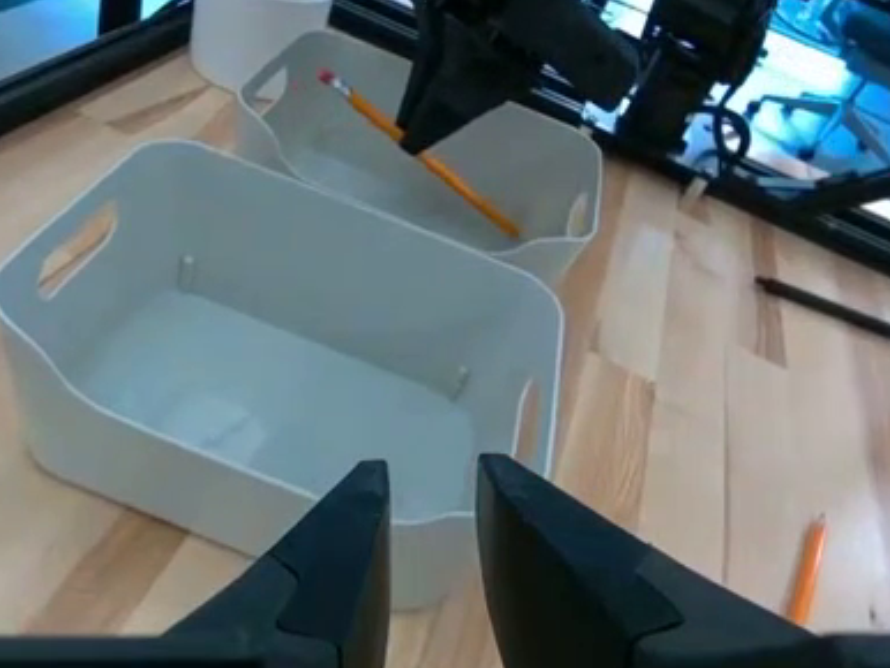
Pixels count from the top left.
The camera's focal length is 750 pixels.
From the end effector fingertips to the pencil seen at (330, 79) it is 42cm.
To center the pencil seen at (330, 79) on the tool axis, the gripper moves 3cm to the left and 6cm up.
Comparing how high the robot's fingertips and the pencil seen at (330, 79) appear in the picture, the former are lower.
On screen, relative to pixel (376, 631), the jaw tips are higher.
